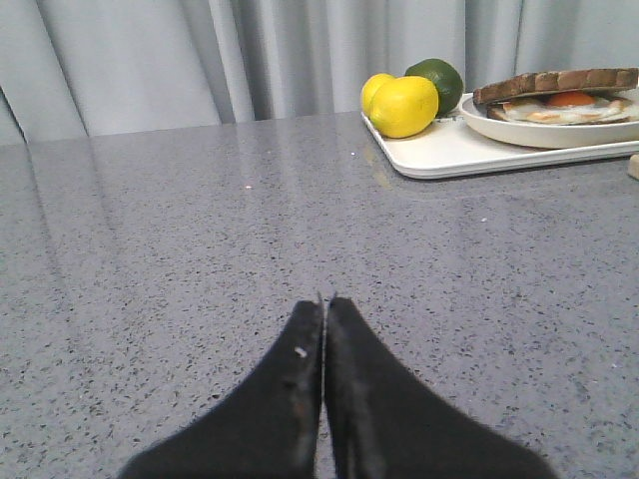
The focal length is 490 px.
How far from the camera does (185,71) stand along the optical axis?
665mm

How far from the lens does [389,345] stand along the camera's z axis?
22.9cm

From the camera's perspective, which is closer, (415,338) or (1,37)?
(415,338)

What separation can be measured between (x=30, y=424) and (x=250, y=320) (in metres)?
0.10

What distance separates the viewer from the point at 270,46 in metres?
0.67

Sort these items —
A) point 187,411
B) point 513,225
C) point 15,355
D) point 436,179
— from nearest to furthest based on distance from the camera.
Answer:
point 187,411 → point 15,355 → point 513,225 → point 436,179

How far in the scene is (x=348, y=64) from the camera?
68.0 cm

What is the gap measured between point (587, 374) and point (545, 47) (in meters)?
0.61

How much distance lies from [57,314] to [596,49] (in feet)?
2.52

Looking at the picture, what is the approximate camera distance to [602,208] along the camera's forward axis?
13.29 inches

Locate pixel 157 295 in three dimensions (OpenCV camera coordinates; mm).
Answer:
(-97, 47, 293)

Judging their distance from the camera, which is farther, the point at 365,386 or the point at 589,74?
the point at 589,74

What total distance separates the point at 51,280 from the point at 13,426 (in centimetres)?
13.3

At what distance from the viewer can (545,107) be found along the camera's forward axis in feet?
1.58

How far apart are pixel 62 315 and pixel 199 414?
0.427ft

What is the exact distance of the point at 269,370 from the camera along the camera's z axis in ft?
0.28

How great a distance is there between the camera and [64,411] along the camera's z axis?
214mm

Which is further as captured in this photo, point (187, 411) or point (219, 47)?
point (219, 47)

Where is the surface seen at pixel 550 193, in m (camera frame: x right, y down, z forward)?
(0.173, -0.018, 0.371)

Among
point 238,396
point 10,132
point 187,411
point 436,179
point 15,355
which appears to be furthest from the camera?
point 10,132

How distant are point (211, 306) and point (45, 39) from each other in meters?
0.54

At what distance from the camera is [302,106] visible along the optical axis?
72.4cm

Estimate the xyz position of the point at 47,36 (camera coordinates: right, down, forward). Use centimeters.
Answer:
(-35.3, -23.4, 63.9)
